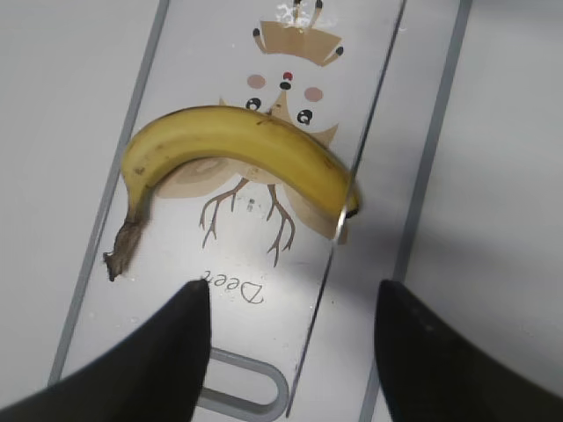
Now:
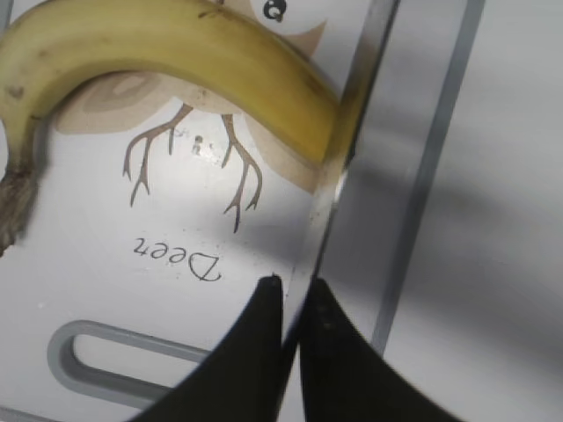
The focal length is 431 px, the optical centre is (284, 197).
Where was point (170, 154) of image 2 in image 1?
[232, 211]
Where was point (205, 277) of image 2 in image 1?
[252, 300]
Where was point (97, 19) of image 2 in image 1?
[194, 126]
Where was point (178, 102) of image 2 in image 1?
[239, 176]
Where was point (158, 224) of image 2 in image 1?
[221, 261]
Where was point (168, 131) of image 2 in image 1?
[231, 196]
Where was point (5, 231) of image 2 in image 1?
[118, 263]
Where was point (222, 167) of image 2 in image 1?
[266, 220]
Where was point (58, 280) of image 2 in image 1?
[148, 302]
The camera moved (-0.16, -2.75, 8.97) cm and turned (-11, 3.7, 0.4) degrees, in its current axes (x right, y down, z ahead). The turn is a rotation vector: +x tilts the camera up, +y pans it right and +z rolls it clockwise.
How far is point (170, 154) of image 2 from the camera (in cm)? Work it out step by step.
Same point in image 1: (232, 211)
Lens distortion: small
Without the rotation = (232, 211) rotated by (11, -3.7, -0.4) degrees = (202, 128)
Parallax in x = 202 - 170 = 32 px
Pixels from centre = 202 - 284 = -82 px
Depth = (focal length * move right - pixels from centre * move ahead) / parallax = (431 * (-0.16) - (-82) * 8.97) / 32 = (-68.96 - (-735.54)) / 32 = 666.58 / 32 = 20.8 cm
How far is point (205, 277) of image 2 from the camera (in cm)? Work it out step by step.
Same point in image 1: (252, 300)
Lens distortion: small
Without the rotation = (252, 300) rotated by (11, -3.7, -0.4) degrees = (225, 216)
Parallax in y = 216 - 277 = -61 px
Pixels from centre = 216 - 197 = 19 px
Depth = (focal length * move down - pixels from centre * move ahead) / parallax = (431 * (-2.75) - 19 * 8.97) / (-61) = (-1185.25 - 170.43) / (-61) = -1355.68 / (-61) = 22.2 cm
